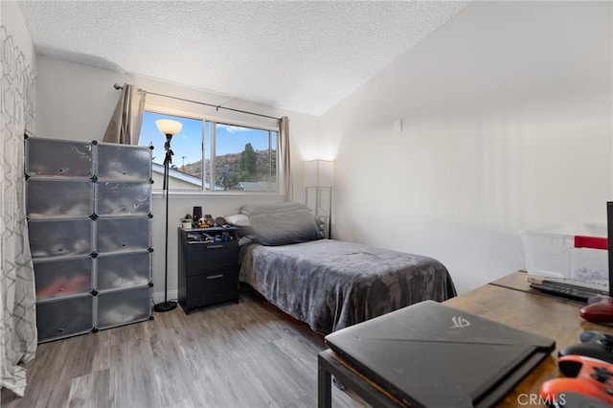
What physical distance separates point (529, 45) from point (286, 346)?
3030 mm

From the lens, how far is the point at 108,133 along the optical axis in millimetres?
2520

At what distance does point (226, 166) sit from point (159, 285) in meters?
1.58

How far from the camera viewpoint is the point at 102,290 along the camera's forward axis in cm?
223

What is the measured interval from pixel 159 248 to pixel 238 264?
87cm

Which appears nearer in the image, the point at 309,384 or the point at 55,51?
the point at 309,384

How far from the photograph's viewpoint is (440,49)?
8.75ft

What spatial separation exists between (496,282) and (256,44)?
264 cm

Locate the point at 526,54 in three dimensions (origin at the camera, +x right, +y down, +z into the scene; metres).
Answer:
(1.76, -1.20, 2.13)

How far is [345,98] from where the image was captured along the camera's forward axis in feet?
12.2

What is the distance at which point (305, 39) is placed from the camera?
2.54 m

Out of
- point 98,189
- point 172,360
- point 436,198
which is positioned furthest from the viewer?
point 436,198

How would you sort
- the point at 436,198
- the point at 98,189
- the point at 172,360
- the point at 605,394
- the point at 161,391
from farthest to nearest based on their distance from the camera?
the point at 436,198 → the point at 98,189 → the point at 172,360 → the point at 161,391 → the point at 605,394

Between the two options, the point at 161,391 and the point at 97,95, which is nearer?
the point at 161,391

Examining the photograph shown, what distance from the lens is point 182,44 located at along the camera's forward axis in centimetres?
238

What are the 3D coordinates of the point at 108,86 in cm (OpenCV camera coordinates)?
(-195, -116, 262)

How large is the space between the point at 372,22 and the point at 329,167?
1.88m

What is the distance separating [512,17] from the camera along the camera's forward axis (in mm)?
2182

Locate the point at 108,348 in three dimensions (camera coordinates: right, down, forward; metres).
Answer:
(-1.47, 1.07, 1.97)

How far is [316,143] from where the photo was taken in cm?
417

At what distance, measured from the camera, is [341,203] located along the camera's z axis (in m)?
3.84

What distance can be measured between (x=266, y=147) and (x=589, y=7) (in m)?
3.24

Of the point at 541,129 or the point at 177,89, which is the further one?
the point at 177,89
